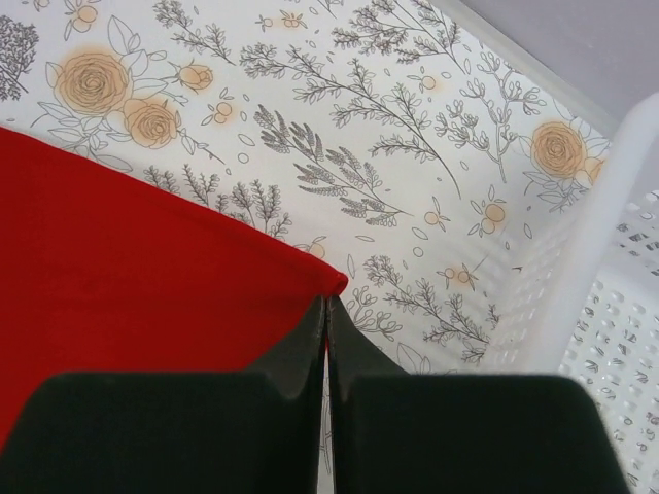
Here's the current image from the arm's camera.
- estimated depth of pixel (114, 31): 236 millimetres.
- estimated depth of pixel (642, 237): 223 millimetres.
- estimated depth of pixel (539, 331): 133 millimetres.
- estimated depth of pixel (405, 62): 260 millimetres.
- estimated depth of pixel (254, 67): 245 millimetres.
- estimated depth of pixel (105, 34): 235 millimetres.
